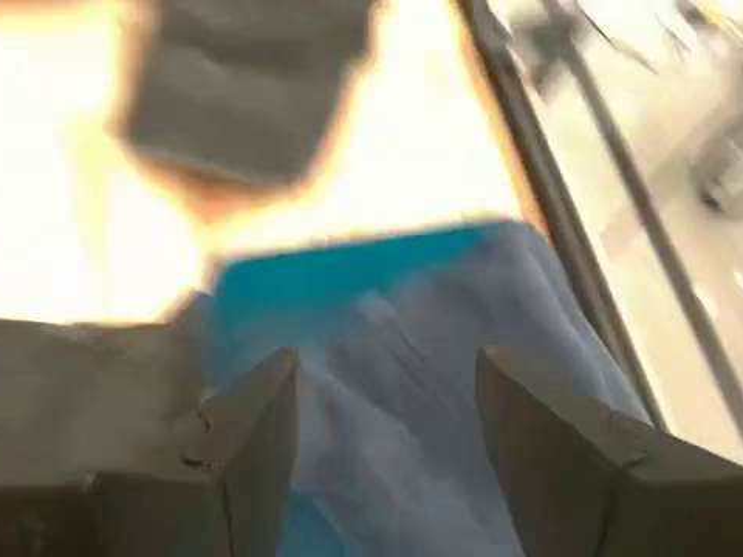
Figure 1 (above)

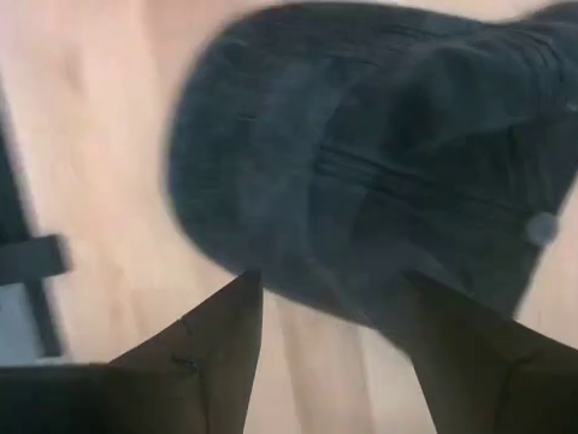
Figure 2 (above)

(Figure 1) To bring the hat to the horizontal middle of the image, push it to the right.
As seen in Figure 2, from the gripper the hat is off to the right.
